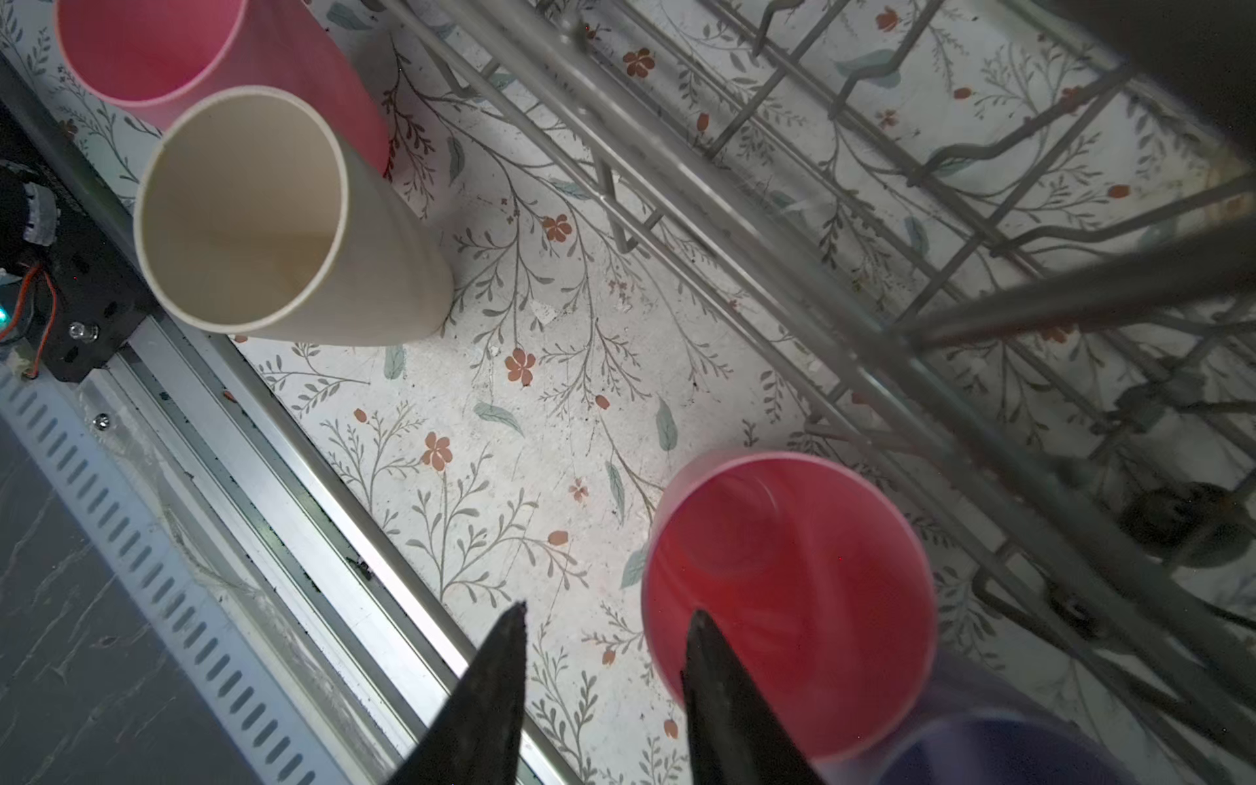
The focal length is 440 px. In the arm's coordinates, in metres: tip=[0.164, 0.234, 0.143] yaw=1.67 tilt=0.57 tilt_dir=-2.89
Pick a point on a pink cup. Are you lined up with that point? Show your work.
Pink cup: at (175, 48)
Where the gripper would land: (636, 519)
Error right in the picture ~ -0.199 m
Error up in the picture ~ 0.195 m
Picture right, in the arm's axes = (cos(yaw), sin(yaw)) = (cos(1.67), sin(1.67)) = (-0.099, 0.995)
Picture up, in the arm's axes = (-sin(yaw), cos(yaw)) = (-0.995, -0.099)
Move = error right * picture right + error up * picture up = -0.199 * (-0.099, 0.995) + 0.195 * (-0.995, -0.099) = (-0.174, -0.217) m
Target = tip + move = (0.164, 0.234) + (-0.174, -0.217) = (-0.010, 0.017) m
Distance to move = sqrt((-0.174)**2 + (-0.217)**2) = 0.278 m
Lined up (within 0.02 m)? 0.278 >= 0.02, so no
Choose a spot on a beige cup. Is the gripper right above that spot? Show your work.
Beige cup: at (271, 223)
Where the gripper would land: (636, 519)
Error right in the picture ~ -0.155 m
Error up in the picture ~ 0.124 m
Picture right, in the arm's axes = (cos(yaw), sin(yaw)) = (cos(1.67), sin(1.67)) = (-0.099, 0.995)
Picture up, in the arm's axes = (-sin(yaw), cos(yaw)) = (-0.995, -0.099)
Move = error right * picture right + error up * picture up = -0.155 * (-0.099, 0.995) + 0.124 * (-0.995, -0.099) = (-0.108, -0.167) m
Target = tip + move = (0.164, 0.234) + (-0.108, -0.167) = (0.056, 0.067) m
Distance to move = sqrt((-0.108)**2 + (-0.167)**2) = 0.199 m
Lined up (within 0.02 m)? 0.199 >= 0.02, so no
